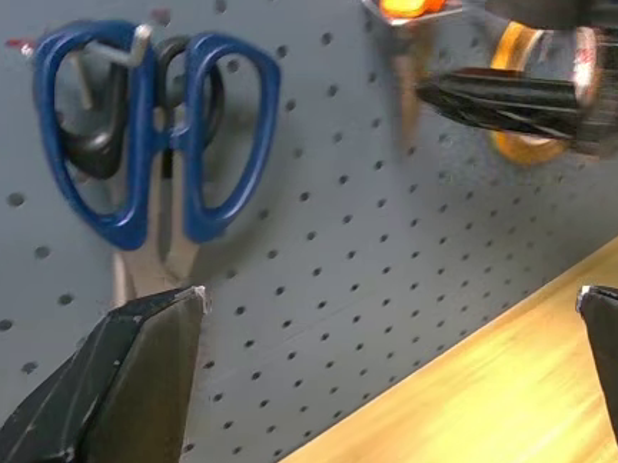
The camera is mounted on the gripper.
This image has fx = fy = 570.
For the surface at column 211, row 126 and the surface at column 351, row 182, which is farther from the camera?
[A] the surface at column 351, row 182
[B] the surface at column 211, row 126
A
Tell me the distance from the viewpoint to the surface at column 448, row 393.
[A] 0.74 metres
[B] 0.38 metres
B
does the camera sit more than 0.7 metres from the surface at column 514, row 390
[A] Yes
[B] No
B
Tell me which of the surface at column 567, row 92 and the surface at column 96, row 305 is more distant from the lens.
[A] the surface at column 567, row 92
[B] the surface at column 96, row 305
B
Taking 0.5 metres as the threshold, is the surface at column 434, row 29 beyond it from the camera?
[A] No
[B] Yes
A
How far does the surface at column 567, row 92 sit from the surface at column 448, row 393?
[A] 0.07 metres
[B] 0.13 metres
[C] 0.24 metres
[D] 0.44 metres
C
